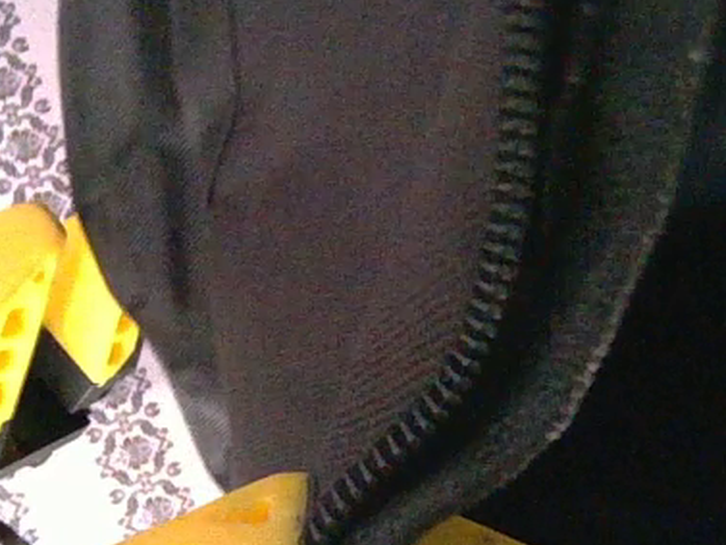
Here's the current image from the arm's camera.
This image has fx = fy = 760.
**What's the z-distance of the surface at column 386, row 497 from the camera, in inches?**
approximately 2.6 inches

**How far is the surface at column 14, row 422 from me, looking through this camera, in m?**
approximately 0.239 metres

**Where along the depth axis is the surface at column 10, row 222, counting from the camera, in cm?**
approximately 20.0 centimetres

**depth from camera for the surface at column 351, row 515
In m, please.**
approximately 0.066 metres

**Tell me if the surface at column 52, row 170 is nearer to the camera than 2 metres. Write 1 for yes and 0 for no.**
1

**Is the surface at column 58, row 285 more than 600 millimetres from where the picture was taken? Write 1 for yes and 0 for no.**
0

